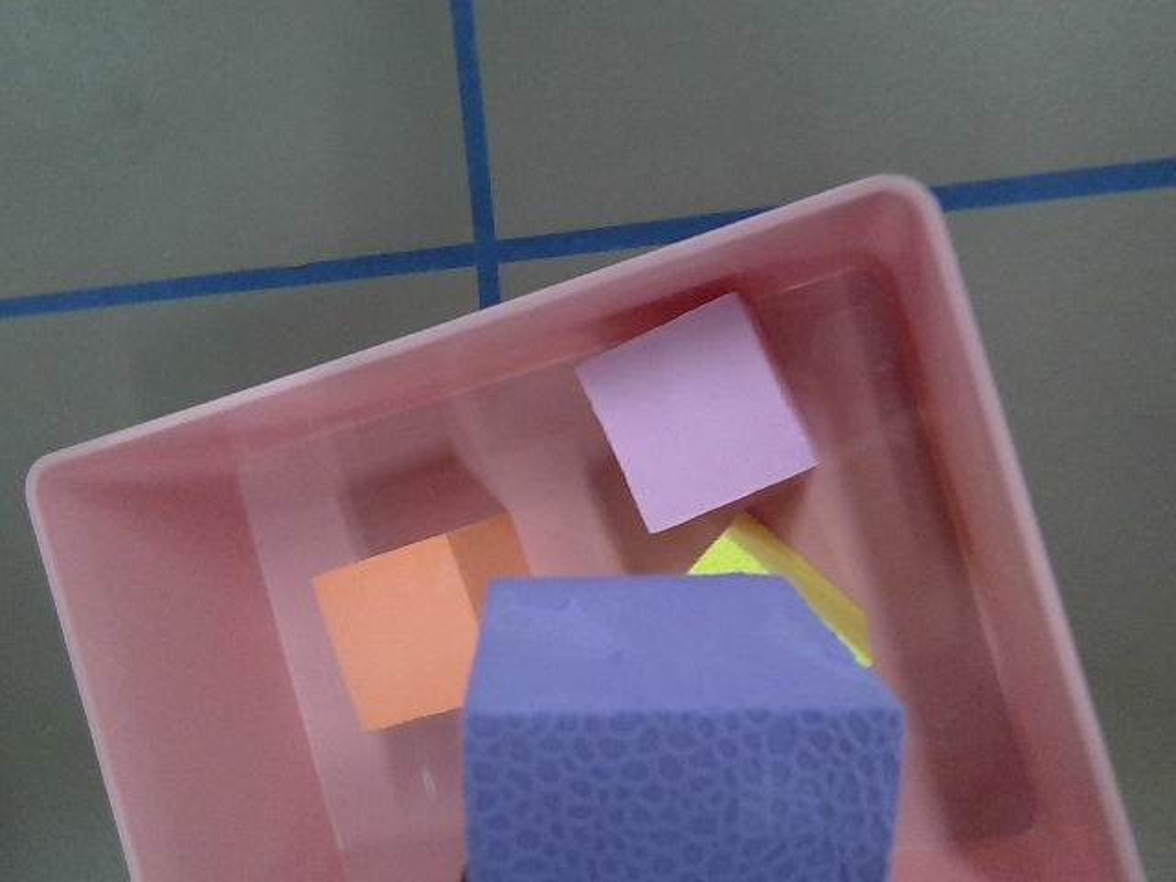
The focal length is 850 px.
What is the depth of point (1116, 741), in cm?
30.6
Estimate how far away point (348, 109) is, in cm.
37.6
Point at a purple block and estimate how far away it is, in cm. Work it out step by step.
Location: (671, 726)
Endpoints: (465, 728), (901, 728)
Span in pixels = 901 - 465 = 436 px
Actual span ≈ 4.8 cm
Depth = focal length · actual span / span in pixels = 850 · 4.8 / 436 = 9.4 cm
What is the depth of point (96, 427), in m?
0.430
